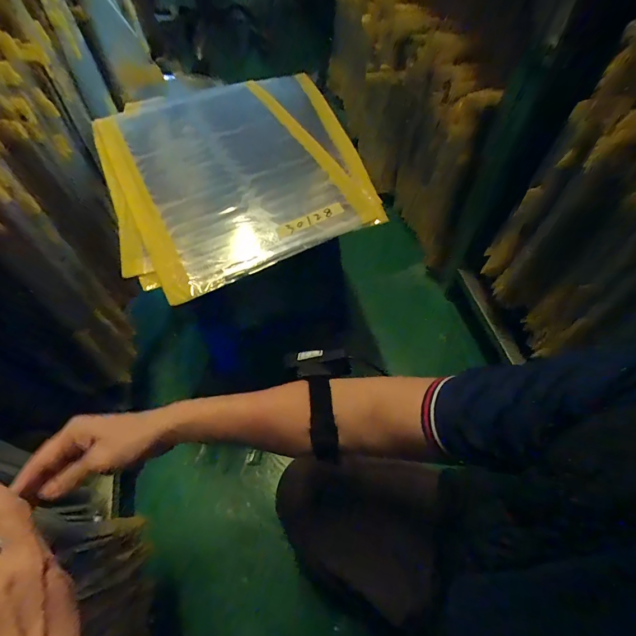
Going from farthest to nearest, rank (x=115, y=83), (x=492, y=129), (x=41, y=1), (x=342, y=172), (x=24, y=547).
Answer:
1. (x=115, y=83)
2. (x=41, y=1)
3. (x=342, y=172)
4. (x=492, y=129)
5. (x=24, y=547)

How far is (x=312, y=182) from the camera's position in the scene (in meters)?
0.552

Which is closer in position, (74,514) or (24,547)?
(24,547)

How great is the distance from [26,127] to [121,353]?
0.332m

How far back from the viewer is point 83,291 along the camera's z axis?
53.1cm

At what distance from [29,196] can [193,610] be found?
0.590 meters

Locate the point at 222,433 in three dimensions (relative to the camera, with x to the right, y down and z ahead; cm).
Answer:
(-9.0, 10.9, 34.8)

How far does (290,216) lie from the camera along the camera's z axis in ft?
1.760

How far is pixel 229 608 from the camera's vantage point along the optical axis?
1.714ft

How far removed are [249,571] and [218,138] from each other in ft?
2.361

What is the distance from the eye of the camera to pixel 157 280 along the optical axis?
476mm

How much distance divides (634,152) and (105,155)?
760mm

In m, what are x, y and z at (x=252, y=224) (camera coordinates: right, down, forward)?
(-0.093, -0.131, 0.520)

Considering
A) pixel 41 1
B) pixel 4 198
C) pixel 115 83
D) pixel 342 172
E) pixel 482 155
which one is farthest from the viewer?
pixel 115 83

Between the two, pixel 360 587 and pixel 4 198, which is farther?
pixel 360 587

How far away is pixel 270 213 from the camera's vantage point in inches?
20.90

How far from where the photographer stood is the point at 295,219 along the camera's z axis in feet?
1.741

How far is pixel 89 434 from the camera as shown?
0.324 metres

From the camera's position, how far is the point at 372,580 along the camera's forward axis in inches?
19.52

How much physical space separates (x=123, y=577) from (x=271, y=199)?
0.541 meters

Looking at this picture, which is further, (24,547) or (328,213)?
(328,213)

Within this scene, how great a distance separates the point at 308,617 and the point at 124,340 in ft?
1.597

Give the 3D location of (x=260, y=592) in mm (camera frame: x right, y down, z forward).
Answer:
(-84, 396, 532)
